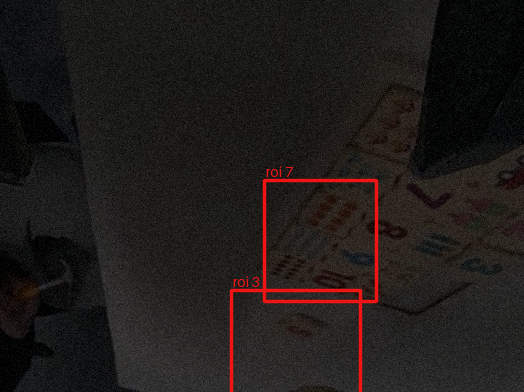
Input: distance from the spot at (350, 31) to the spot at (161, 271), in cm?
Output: The distance is about 25.4 centimeters.
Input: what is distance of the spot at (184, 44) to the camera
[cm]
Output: Close to 21.0 centimeters.
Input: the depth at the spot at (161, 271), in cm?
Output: It's about 39.7 centimeters away.
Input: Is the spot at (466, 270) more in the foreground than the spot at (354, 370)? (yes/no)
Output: yes
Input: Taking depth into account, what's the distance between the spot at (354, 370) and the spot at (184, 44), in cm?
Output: About 37.9 centimeters, straight-line.
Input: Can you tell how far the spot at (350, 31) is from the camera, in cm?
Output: 18.9 centimeters or so.
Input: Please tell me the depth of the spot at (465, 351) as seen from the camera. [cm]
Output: I'd say 41.2 centimeters.
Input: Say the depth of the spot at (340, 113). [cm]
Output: Roughly 22.3 centimeters.
